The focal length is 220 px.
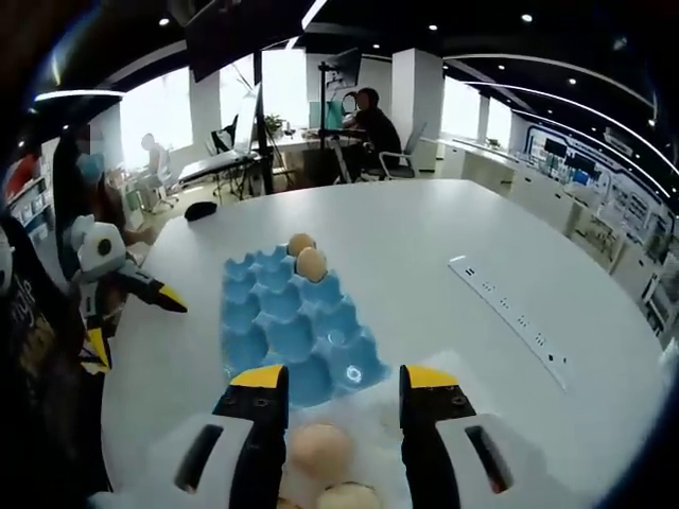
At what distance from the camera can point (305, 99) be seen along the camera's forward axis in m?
3.40

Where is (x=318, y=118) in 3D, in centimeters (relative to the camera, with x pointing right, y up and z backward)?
(-44.2, 263.3, -344.4)

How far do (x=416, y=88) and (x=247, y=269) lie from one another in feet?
14.19

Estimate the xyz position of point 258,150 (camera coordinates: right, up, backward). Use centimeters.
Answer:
(-32.6, 43.4, -73.8)

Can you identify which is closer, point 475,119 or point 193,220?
point 193,220

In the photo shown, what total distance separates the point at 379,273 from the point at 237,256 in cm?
24.6

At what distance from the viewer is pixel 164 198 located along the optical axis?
2952mm

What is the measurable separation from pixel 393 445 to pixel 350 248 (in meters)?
0.31

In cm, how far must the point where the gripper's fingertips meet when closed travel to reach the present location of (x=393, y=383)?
6.4

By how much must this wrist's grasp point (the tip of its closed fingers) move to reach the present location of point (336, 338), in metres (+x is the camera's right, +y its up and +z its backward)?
(-0.017, -0.019, -0.082)

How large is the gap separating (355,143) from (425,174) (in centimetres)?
236.4

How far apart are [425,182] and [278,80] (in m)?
4.12

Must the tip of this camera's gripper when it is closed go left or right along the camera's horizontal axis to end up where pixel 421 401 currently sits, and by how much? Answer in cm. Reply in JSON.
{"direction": "right", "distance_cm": 2.0}

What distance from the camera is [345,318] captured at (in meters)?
0.23

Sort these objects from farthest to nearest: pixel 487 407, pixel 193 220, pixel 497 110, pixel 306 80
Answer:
pixel 497 110 > pixel 306 80 > pixel 193 220 > pixel 487 407

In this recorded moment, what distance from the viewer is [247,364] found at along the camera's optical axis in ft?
0.59

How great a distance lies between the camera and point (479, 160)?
2452 mm

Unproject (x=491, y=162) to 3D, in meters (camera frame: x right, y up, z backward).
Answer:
(2.171, 1.461, -2.498)

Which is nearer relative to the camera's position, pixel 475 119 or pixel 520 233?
pixel 520 233

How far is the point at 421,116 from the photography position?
3.29m

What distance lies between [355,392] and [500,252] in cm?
40.9

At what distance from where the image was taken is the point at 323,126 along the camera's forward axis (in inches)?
60.24

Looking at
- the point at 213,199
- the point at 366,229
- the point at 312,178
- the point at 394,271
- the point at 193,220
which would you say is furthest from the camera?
the point at 213,199

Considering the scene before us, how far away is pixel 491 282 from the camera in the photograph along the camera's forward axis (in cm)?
31.1

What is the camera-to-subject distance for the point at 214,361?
0.20m

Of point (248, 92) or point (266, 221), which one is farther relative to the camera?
point (248, 92)

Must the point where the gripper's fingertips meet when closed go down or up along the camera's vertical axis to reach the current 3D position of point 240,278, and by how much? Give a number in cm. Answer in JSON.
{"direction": "up", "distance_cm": 3.4}
